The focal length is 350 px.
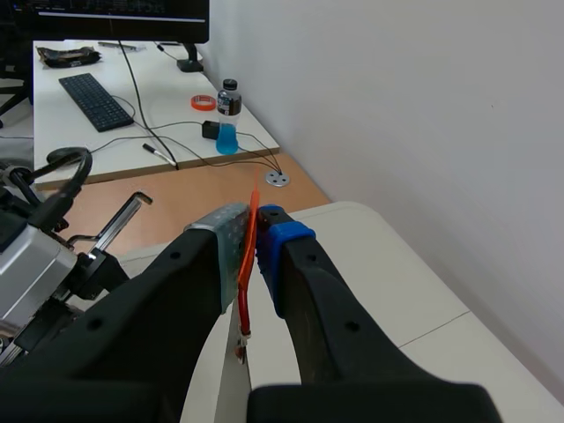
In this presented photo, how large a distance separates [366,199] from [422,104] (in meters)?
0.276

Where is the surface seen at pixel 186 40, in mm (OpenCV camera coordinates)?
(-366, -612, 1243)

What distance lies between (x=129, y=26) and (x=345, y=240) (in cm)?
108.0

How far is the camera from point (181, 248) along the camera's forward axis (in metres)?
0.092

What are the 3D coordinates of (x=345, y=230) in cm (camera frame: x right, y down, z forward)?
(9.8, 3.6, 58.5)

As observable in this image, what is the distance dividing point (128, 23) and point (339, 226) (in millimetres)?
1051

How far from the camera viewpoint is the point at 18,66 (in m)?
1.986

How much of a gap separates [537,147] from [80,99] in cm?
125.9

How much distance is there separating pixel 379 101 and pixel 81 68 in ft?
3.932

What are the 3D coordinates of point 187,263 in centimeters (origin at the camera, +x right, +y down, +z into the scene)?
(-2.5, 1.3, 8.5)

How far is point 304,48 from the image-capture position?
3.067ft

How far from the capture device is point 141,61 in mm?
1459

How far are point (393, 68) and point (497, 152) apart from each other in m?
0.271

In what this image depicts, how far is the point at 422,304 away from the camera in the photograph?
1.631ft

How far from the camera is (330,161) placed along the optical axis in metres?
0.944

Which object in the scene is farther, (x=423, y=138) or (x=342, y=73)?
(x=342, y=73)

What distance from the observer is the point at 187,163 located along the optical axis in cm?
99.8

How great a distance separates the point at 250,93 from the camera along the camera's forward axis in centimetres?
127.3

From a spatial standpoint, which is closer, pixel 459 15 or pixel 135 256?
pixel 135 256

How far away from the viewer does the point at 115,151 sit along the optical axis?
97.6 cm

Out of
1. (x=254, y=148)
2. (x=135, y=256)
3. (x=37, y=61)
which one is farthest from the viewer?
(x=37, y=61)

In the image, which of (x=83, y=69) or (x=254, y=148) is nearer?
(x=254, y=148)

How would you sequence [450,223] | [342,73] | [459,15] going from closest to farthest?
[459,15] → [450,223] → [342,73]
